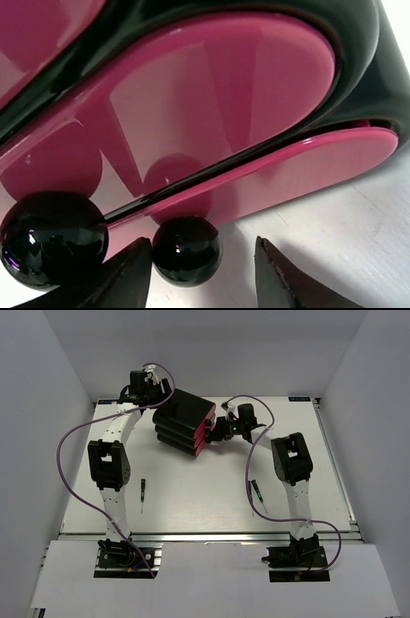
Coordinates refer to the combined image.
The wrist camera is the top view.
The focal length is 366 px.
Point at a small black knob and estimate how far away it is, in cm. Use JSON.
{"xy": [185, 250], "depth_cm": 13.5}
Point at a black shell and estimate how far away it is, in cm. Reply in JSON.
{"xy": [367, 32], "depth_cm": 6.8}
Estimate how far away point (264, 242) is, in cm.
13.6
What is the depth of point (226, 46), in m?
0.062
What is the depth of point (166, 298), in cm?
20.2
